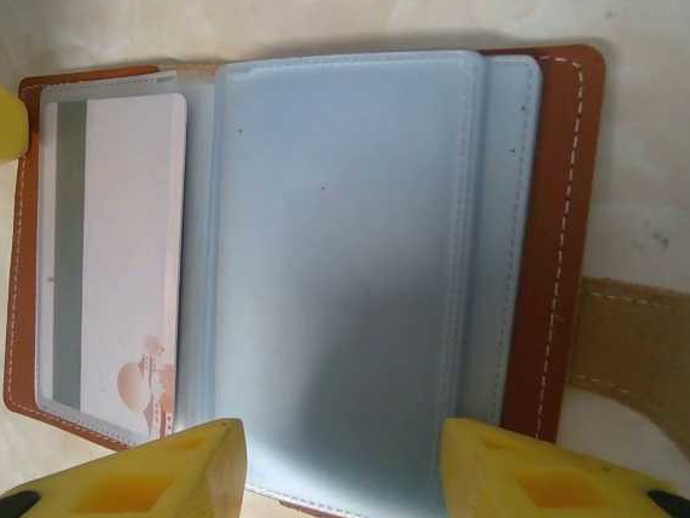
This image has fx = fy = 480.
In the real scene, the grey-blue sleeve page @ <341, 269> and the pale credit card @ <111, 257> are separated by 66 mm, point to point.
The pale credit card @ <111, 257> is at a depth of 124 mm.
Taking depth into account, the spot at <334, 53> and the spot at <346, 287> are 52 mm apart.
